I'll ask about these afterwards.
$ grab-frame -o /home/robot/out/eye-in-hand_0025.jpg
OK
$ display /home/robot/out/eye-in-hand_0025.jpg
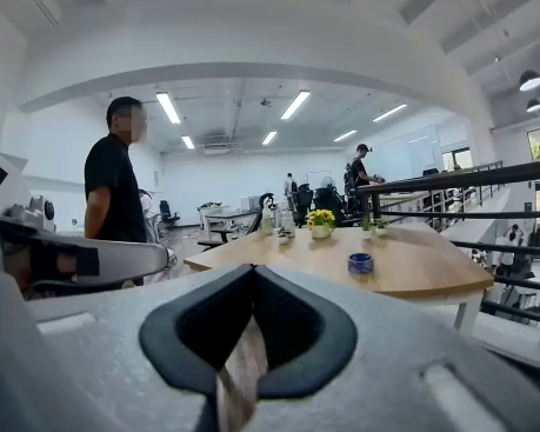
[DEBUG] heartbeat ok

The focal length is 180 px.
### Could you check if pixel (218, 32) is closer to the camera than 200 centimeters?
yes

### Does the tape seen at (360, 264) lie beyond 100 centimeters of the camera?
no

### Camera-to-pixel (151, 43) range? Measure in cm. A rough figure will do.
About 84 centimeters.

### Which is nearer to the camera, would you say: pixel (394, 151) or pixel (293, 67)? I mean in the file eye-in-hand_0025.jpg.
The nearer one is pixel (293, 67).

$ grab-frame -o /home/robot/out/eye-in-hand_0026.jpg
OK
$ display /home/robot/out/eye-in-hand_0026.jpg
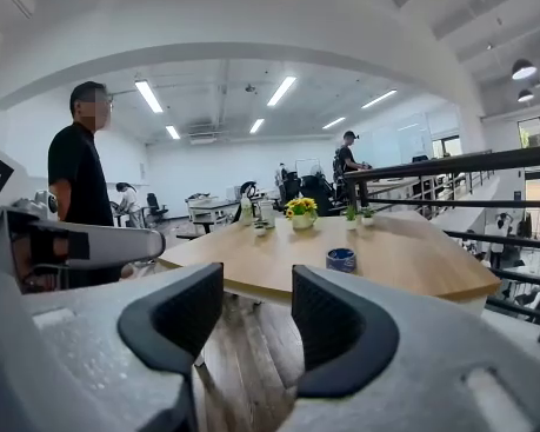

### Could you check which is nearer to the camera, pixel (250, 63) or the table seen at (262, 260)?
Pretty sure it's the table seen at (262, 260).

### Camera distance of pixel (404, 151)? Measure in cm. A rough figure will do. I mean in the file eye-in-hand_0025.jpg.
Somewhere near 428 centimeters.

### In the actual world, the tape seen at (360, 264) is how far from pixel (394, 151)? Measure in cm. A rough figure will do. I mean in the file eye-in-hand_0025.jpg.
It comes to 557 centimeters.

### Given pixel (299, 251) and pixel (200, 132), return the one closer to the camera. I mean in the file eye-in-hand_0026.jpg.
Pixel (299, 251), it seems.

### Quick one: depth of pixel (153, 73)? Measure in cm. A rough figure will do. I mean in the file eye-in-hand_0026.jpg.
About 220 centimeters from the camera.

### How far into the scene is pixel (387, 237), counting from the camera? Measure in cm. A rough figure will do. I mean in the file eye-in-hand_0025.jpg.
Its depth is about 87 centimeters.

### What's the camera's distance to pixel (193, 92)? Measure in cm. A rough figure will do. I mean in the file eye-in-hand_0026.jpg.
It's about 319 centimeters away.

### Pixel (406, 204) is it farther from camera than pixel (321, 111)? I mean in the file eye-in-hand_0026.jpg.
no

